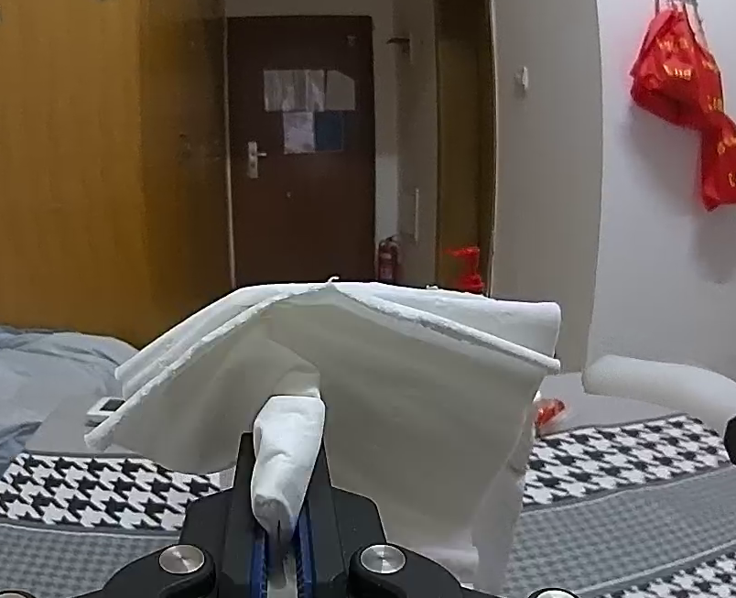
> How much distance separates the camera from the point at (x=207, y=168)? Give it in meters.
2.715
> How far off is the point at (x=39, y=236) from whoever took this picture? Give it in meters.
1.368
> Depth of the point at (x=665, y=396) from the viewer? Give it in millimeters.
175
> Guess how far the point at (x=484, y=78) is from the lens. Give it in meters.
2.368
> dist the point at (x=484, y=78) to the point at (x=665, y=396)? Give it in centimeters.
245.6
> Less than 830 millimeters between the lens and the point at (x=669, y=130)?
no
